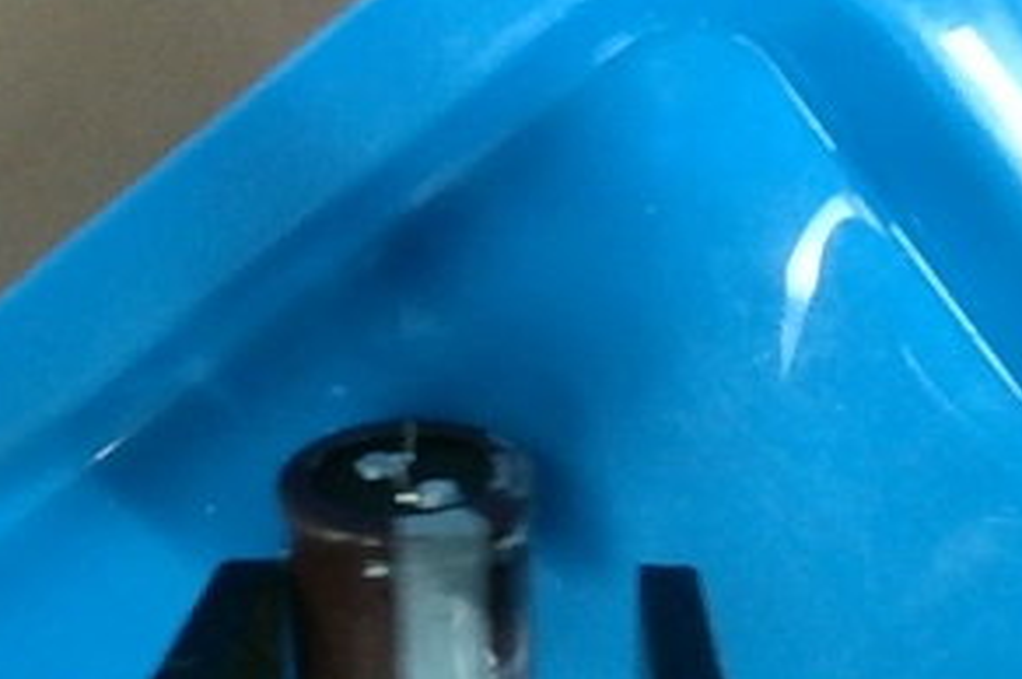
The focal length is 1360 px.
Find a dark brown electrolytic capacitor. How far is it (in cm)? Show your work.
Pixel: (407, 509)
Edge pixels: (295, 651), (530, 651)
Apparent size = 530 - 295 = 235 px
True size ~ 2.6 cm
Depth = focal length * true size / apparent size = 1360 * 2.6 / 235 = 15.0 cm
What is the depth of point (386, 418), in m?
0.170
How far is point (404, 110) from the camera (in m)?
0.132
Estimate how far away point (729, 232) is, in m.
0.165
